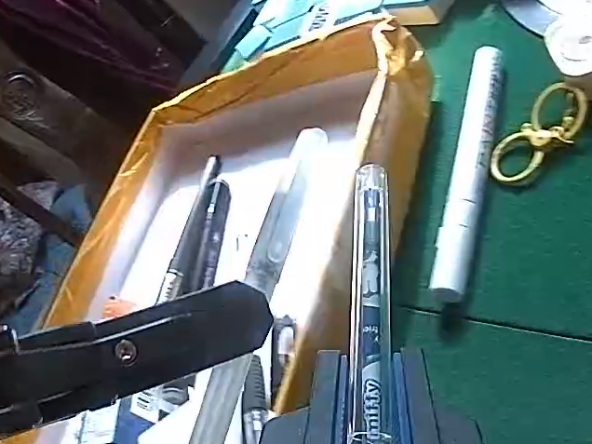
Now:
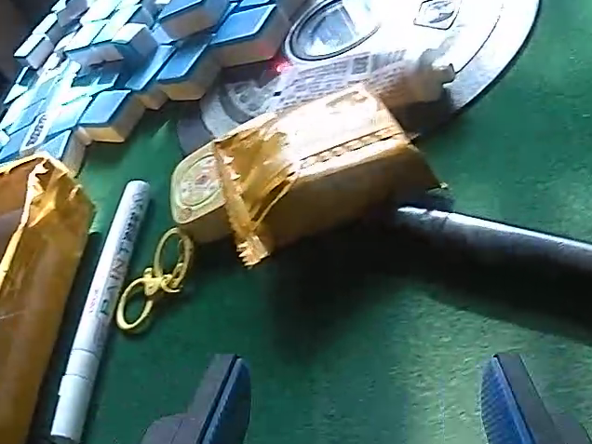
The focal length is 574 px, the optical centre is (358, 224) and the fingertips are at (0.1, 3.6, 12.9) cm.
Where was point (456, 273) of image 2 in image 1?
out of view
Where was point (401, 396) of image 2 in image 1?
out of view
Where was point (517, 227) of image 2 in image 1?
out of view
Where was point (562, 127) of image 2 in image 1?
out of view
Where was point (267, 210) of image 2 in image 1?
out of view
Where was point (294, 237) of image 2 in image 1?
out of view
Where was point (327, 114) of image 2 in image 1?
out of view
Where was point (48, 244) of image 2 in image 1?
[401, 101]
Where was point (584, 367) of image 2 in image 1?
out of view
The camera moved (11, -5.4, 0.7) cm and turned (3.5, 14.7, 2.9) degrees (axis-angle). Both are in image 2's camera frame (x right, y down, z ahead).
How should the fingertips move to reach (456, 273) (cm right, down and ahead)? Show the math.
Same point in image 1: out of view, so can't triangulate
Estimated depth ≈ 20.1 cm
Right of the camera = (x - centre x) × depth / focal length = (456 - 358) × 20.1 / 574 = 3.4 cm
Down from the camera = (y - centre y) × depth / focal length = (273 - 224) × 20.1 / 574 = 1.7 cm
From the fingertips = (right, down, depth) - fingertips = (3.4, 1.7, 20.1) - (0.1, 3.6, 12.9) = (3.3, -1.9, 7.2) cm
Between the fingers? no
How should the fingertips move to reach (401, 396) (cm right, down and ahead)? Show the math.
Same point in image 1: out of view, so can't triangulate
Estimated depth ≈ 18.3 cm
Right of the camera ≈ 1.4 cm
Down from the camera ≈ 5.7 cm
From the fingertips = (right, down, depth) - fingertips = (1.4, 5.7, 18.3) - (0.1, 3.6, 12.9) = (1.3, 2.1, 5.4) cm
Between the fingers? no
